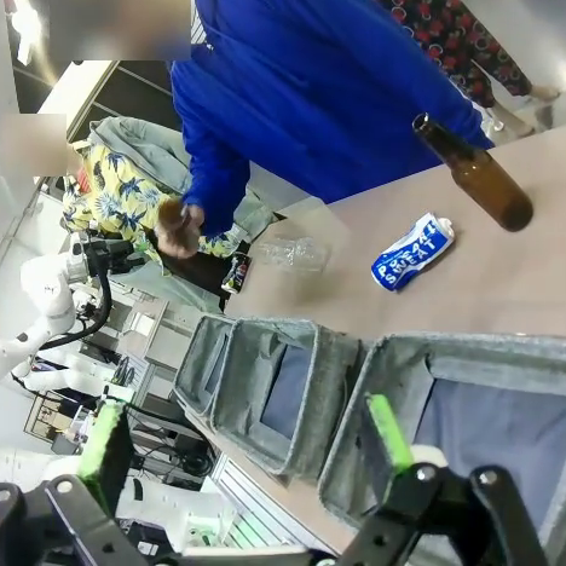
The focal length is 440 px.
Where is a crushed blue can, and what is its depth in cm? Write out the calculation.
Position in the image: (400, 263)
Opposite edges: (401, 238), (426, 265)
Span in pixels = √((426 − 401)² + (265 − 238)²) = 37 px
Real span ≈ 5.1 cm
Distance = focal length × real span ÷ span in pixels = 440 × 5.1 ÷ 37 = 60.6 cm
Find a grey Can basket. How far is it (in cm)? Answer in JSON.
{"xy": [296, 454], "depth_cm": 54.8}
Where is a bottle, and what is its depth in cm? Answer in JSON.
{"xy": [475, 172], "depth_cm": 41.6}
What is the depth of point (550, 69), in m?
1.352
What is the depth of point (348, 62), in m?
0.634
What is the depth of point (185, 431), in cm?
261.5
